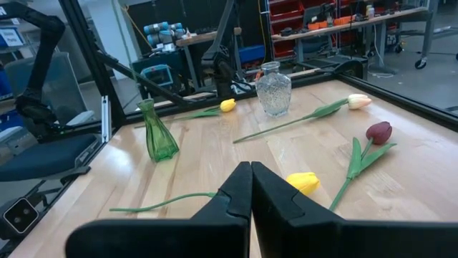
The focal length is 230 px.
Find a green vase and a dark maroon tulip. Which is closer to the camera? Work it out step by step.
Green vase: pixel (162, 147), depth ≈ 49.7 cm
Dark maroon tulip: pixel (379, 131), depth ≈ 38.6 cm
Compare the depths: 38.6 < 49.7
Closer to the camera: dark maroon tulip
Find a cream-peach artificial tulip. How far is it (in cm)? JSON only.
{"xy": [360, 100], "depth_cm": 51.4}
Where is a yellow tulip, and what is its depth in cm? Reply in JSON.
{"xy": [304, 181], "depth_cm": 30.4}
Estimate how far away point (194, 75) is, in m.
2.87
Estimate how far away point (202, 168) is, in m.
0.44
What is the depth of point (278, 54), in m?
4.27
